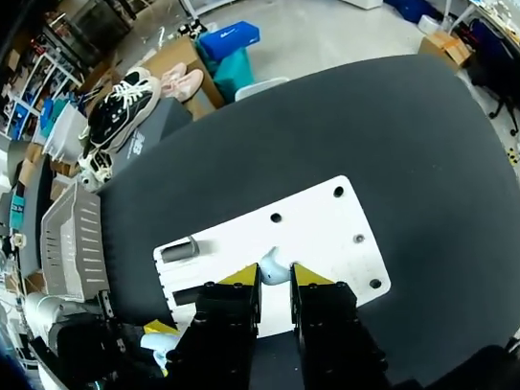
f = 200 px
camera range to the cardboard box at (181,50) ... 0.802 m
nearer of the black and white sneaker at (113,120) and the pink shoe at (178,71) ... the black and white sneaker
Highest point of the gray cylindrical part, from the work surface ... 0.036 m
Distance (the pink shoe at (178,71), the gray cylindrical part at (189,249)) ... 0.796 m
